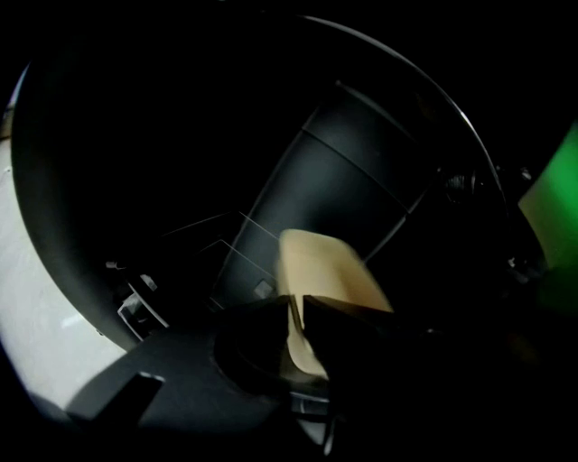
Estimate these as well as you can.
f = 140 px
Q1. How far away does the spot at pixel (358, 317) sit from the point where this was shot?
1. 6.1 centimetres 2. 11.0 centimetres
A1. 1

